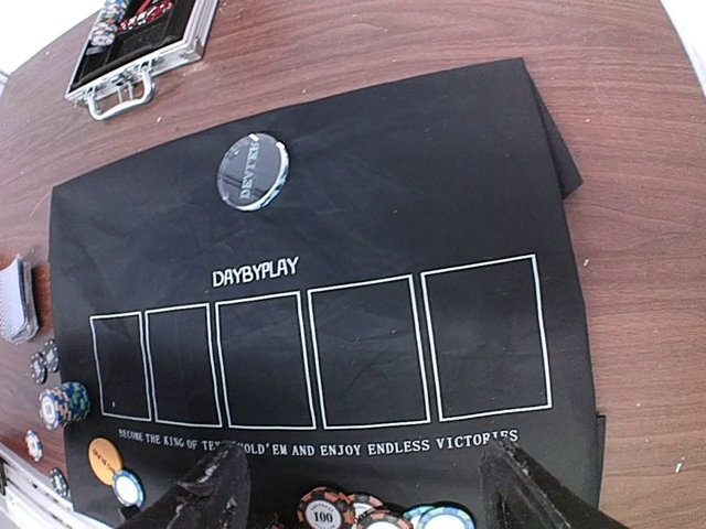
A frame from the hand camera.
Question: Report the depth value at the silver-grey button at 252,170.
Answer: Depth: 26.9cm.

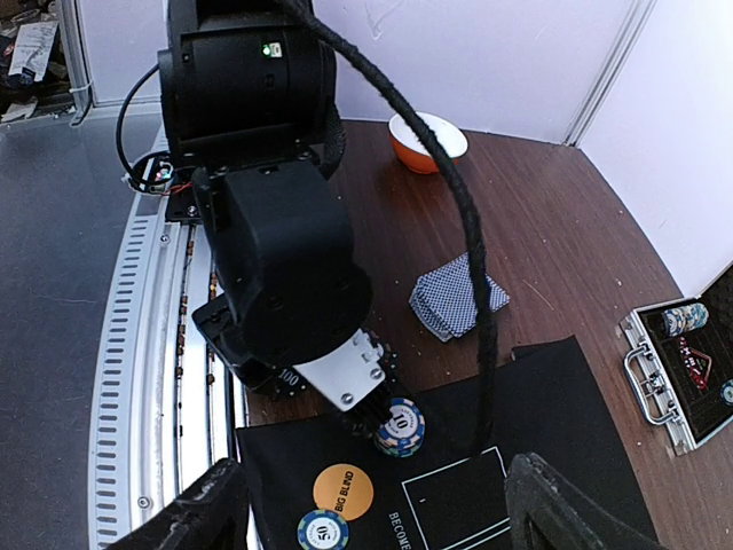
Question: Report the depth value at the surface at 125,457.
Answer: Depth: 25.2cm.

